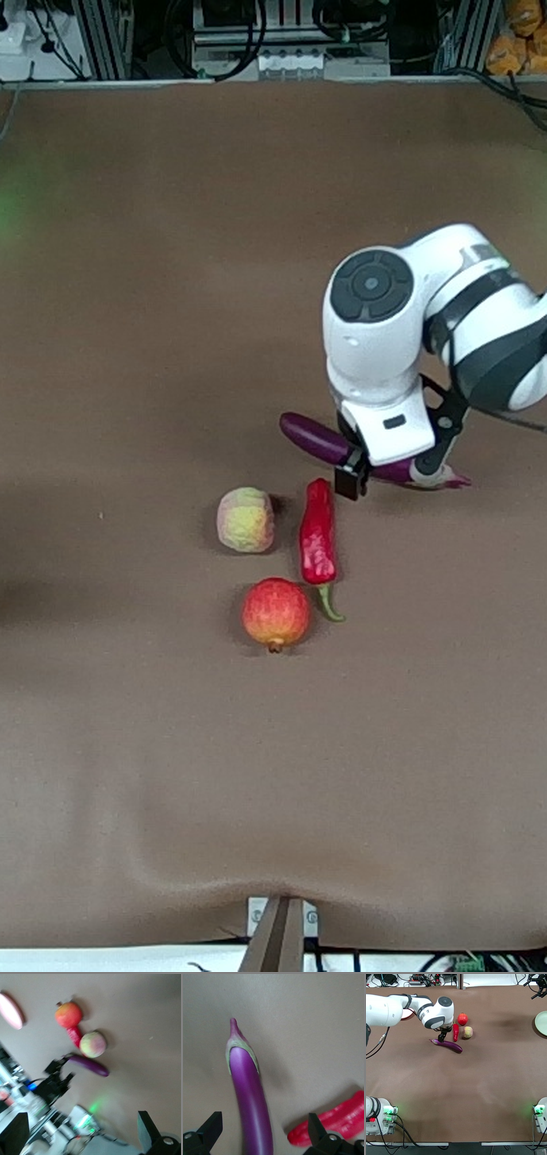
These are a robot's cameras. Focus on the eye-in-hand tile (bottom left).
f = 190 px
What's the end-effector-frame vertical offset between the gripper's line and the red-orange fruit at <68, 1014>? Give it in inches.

4.3 inches up

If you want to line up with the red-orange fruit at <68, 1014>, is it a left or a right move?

left

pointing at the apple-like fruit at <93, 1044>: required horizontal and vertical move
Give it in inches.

0.3 inches right, 0.9 inches up

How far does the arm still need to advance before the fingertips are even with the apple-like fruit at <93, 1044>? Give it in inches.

15.1 inches

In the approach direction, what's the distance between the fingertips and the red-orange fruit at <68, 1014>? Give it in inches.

15.2 inches

